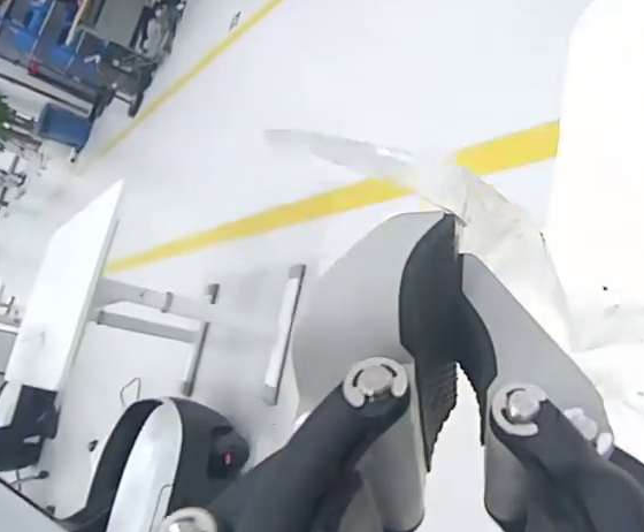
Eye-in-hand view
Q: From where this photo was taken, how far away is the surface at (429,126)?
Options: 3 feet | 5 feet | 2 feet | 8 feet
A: 5 feet
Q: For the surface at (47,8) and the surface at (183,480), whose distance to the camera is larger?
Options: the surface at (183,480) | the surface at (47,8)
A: the surface at (47,8)
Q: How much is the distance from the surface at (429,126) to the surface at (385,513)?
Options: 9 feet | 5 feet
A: 5 feet
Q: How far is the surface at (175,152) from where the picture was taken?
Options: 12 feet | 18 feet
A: 12 feet
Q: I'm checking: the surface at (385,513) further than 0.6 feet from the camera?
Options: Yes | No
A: No
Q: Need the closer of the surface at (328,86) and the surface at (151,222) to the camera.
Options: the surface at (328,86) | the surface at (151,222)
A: the surface at (328,86)
